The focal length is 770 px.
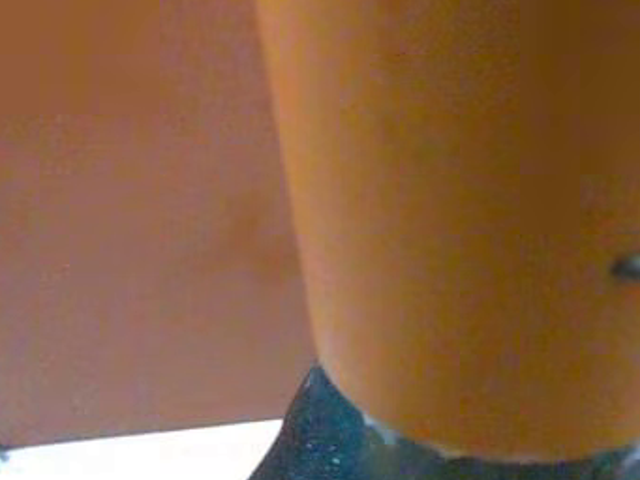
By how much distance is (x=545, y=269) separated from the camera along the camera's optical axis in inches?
1.92

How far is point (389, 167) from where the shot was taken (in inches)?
1.95

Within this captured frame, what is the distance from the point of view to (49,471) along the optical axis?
0.979 metres

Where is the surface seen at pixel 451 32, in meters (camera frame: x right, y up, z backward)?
(0.007, 0.011, -0.044)

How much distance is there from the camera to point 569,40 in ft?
0.137

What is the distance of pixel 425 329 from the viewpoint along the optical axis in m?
0.054

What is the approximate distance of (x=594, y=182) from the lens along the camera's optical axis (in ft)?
0.149

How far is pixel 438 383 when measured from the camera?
0.056m

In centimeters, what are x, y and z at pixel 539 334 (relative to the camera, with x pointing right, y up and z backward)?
(1.5, -0.7, -5.2)

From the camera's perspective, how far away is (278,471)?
0.213 feet

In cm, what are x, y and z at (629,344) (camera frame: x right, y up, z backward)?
(2.2, -0.7, -5.2)

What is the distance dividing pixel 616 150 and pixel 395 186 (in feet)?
0.046

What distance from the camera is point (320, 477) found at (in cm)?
6.3

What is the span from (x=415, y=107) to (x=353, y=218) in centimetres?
1.0
